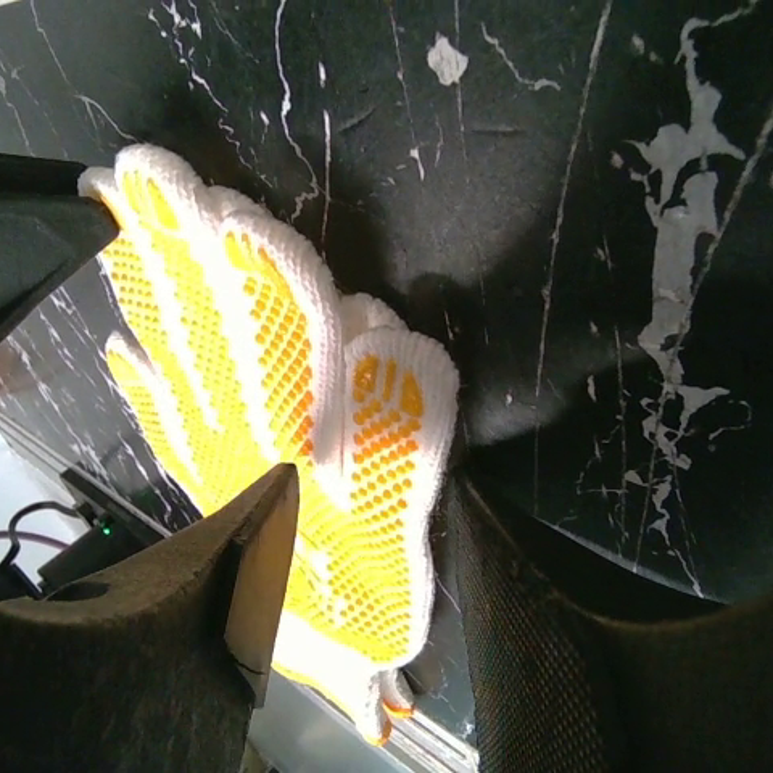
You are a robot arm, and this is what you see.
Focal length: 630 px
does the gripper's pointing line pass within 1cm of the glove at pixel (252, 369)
no
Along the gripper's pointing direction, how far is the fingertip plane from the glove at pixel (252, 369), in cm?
2.4
